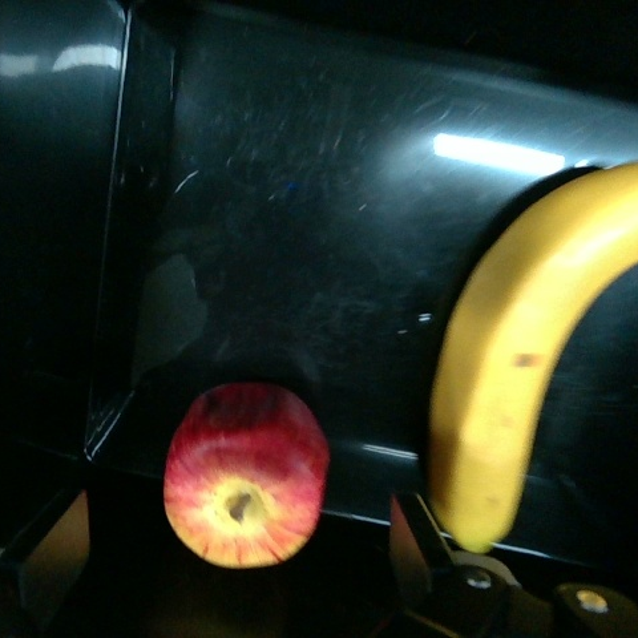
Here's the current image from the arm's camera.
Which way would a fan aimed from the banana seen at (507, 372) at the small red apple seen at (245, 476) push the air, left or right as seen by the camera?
Left
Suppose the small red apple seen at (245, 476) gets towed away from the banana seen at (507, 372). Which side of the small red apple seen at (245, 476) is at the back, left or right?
Right
